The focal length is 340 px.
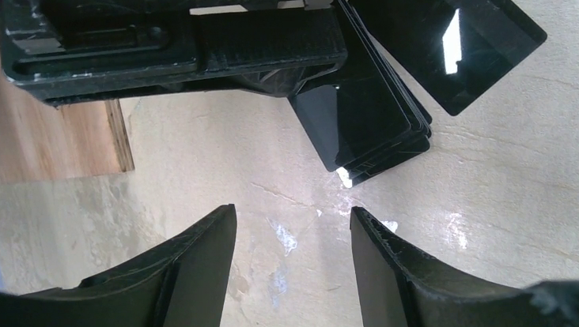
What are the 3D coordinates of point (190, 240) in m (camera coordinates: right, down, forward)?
(-0.029, 0.023, 0.102)

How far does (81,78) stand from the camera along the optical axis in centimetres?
9.7

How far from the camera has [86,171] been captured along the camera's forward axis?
0.312 metres

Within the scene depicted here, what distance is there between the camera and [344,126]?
0.608ft

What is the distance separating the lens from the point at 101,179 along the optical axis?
0.325 meters

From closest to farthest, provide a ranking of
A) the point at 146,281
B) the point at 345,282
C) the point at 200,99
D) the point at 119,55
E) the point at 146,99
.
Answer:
the point at 146,281 → the point at 119,55 → the point at 345,282 → the point at 200,99 → the point at 146,99

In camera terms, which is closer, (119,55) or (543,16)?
(119,55)

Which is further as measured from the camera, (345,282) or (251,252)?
(251,252)

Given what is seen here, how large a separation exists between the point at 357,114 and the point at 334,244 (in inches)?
3.50

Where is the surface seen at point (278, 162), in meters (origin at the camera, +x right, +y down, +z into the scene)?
(-0.007, -0.001, 0.227)

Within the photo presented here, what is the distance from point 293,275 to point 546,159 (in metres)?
0.169

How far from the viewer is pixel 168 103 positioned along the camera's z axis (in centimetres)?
26.4

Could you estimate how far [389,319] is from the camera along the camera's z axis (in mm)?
80

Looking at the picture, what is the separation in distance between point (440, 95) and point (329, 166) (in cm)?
7.1

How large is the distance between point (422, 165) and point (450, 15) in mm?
77

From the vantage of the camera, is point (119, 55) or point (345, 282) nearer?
point (119, 55)

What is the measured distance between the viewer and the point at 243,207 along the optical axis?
251 millimetres

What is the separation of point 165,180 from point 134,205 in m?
0.051

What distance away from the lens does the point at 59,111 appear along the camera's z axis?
1.022 feet

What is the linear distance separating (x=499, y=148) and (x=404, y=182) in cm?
5.1

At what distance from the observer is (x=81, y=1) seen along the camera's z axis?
85 mm

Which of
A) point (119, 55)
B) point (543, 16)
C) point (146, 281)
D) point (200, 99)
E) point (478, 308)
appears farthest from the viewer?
point (200, 99)

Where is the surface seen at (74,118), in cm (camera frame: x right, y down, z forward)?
(-18.6, -4.0, 30.3)
